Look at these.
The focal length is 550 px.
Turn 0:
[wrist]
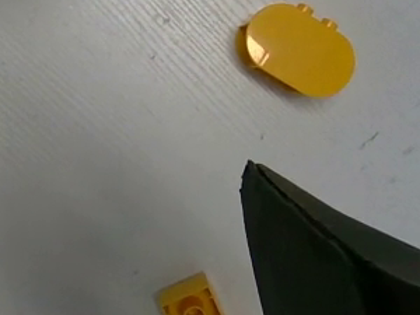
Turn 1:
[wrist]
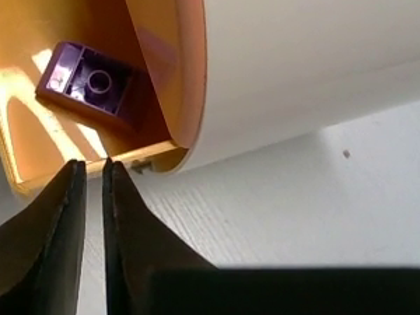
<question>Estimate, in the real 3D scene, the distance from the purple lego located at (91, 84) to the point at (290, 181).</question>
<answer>Roughly 203 mm</answer>
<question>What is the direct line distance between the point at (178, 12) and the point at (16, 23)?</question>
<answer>Roughly 149 mm</answer>
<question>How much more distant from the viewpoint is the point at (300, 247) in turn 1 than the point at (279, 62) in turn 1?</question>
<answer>Roughly 218 mm</answer>
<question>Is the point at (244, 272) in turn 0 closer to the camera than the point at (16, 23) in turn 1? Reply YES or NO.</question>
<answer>NO</answer>
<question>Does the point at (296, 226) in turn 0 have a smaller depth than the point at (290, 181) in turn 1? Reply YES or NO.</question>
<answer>YES</answer>
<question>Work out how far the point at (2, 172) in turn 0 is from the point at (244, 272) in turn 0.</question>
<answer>Roughly 162 mm</answer>
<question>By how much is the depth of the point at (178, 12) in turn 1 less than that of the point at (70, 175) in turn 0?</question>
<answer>139 mm</answer>
